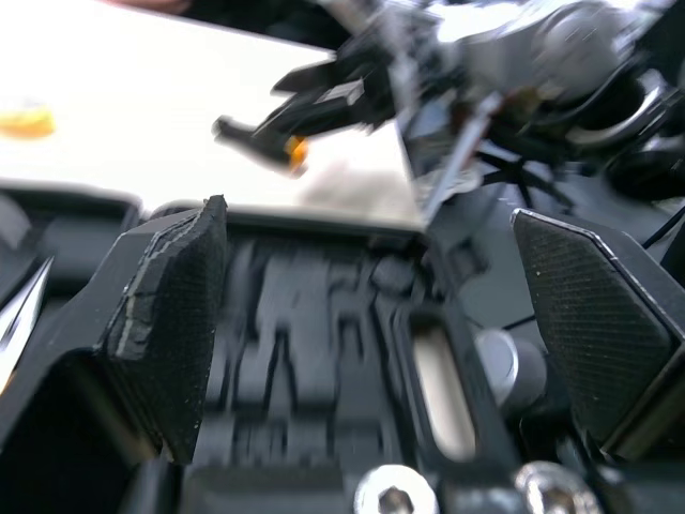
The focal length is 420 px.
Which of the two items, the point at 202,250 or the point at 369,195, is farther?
the point at 369,195

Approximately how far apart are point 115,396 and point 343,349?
183 mm

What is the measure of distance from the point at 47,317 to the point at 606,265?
0.23 m

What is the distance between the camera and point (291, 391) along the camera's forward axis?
0.21 metres

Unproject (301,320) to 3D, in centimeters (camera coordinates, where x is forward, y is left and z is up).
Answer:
(24.2, 2.4, -3.8)

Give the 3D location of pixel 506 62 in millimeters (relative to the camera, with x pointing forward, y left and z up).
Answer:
(268, -105, 123)

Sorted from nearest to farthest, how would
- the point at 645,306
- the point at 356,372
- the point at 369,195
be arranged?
1. the point at 645,306
2. the point at 356,372
3. the point at 369,195

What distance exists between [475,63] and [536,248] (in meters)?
0.23

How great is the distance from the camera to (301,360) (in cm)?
22.2

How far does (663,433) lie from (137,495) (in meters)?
0.08

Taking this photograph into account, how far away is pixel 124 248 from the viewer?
0.220 feet

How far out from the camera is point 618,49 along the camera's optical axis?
0.863 feet

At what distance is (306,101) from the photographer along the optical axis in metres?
0.32

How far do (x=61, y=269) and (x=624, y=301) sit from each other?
25.1 cm

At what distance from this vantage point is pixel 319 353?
22.8 cm

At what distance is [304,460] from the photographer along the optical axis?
0.19 metres

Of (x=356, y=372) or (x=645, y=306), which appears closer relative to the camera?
(x=645, y=306)

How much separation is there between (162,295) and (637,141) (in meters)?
0.33

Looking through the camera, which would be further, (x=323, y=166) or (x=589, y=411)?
(x=323, y=166)

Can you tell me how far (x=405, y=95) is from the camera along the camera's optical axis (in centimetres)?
29.8

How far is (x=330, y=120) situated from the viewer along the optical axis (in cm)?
31.5

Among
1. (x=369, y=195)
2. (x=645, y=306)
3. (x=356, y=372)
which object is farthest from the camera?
(x=369, y=195)

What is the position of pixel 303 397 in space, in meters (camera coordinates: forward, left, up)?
(0.207, 0.020, -0.071)
